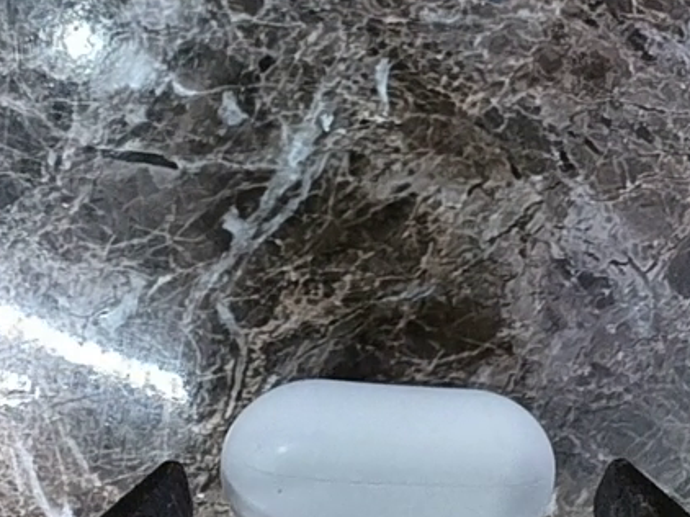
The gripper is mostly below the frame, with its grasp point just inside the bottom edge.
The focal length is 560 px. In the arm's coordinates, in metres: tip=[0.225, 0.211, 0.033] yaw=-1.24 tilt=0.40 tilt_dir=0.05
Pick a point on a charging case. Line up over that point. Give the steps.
Charging case: at (339, 472)
Going straight down, the gripper lands at: (393, 496)
Gap right in the image ≈ -0.010 m
Gap up in the image ≈ 0.005 m
Image right, in the arm's axes = (cos(yaw), sin(yaw)) = (cos(-1.24), sin(-1.24)) = (0.325, -0.946)
Image up, in the arm's axes = (-sin(yaw), cos(yaw)) = (0.946, 0.325)
Move = gap right * image right + gap up * image up = -0.010 * (0.325, -0.946) + 0.005 * (0.946, 0.325) = (0.001, 0.011) m
Goal = tip + move = (0.225, 0.211) + (0.001, 0.011) = (0.226, 0.222) m
Distance to move = sqrt(0.001^2 + 0.011^2) = 0.011 m
Lined up before the move (within 0.02 m)? 0.011 < 0.02, so yes
